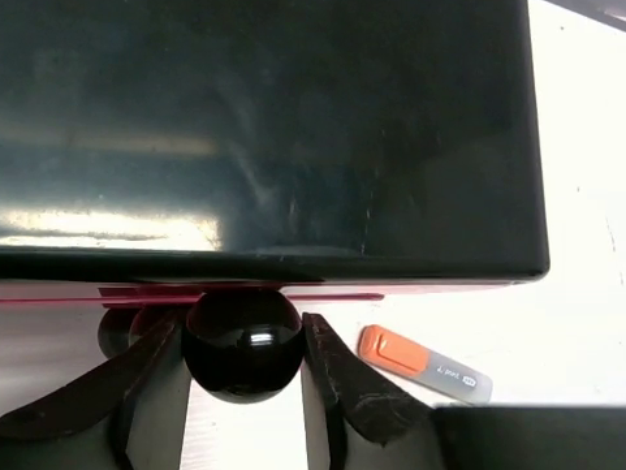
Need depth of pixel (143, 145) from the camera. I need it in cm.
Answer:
Pixel (143, 145) sits about 9.2 cm away.
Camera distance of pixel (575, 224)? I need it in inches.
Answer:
It's 19.3 in away.
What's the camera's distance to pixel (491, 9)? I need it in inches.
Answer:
Estimated at 5.9 in.
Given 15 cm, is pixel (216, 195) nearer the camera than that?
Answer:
Yes
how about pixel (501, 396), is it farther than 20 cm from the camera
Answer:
Yes
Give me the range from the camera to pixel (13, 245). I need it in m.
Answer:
I'd estimate 0.079 m.
